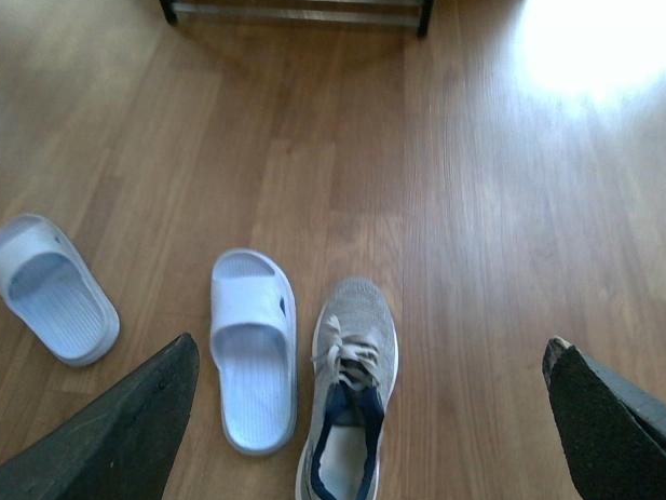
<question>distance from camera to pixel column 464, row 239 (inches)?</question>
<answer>23.0 in.</answer>
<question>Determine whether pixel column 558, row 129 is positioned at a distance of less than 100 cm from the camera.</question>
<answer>Yes.</answer>
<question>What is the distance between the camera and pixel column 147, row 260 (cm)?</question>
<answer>57.6 cm.</answer>
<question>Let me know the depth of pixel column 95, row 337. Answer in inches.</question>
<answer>19.7 in.</answer>
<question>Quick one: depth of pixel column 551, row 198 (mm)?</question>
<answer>617 mm.</answer>
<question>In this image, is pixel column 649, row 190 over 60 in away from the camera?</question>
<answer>No.</answer>
